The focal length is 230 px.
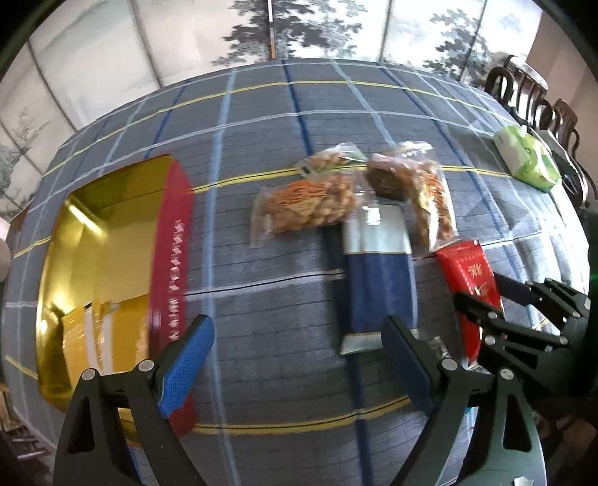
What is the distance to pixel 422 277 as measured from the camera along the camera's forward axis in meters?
0.173

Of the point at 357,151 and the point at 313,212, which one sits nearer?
the point at 313,212

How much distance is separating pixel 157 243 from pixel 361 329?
0.490 feet

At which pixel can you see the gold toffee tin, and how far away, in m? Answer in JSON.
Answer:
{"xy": [112, 268], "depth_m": 0.179}

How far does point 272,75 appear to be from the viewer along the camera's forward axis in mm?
321

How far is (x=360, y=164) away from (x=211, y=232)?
16.2 centimetres

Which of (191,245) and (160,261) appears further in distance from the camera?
(191,245)

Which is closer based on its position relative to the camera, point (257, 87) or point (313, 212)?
point (313, 212)

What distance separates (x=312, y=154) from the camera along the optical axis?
0.227 metres

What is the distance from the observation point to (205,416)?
0.132 meters

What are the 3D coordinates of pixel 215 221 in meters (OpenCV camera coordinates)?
(-0.075, -0.030, 0.197)

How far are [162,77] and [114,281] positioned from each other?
3.107ft

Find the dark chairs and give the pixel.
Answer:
(530, 96)

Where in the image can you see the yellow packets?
(100, 337)

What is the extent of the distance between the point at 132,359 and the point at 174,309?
57mm

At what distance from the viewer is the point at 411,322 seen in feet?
0.475

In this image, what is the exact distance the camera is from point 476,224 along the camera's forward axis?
19.4 centimetres

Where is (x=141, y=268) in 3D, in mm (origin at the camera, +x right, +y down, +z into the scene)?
(-147, 14, 179)

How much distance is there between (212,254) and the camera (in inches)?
7.23

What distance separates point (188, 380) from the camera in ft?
0.244
